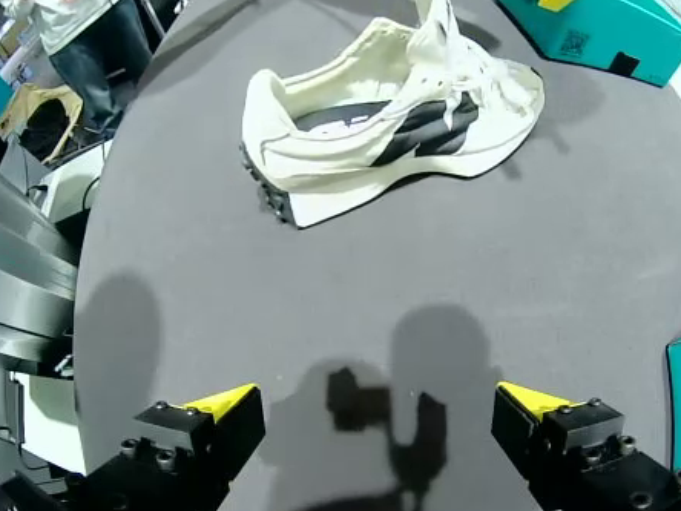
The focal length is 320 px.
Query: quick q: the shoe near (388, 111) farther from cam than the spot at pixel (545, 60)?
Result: nope
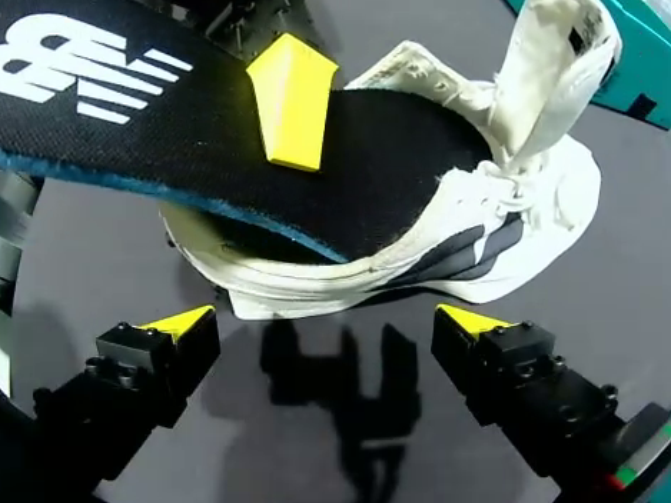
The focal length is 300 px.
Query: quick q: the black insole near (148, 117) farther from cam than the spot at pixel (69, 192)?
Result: nope
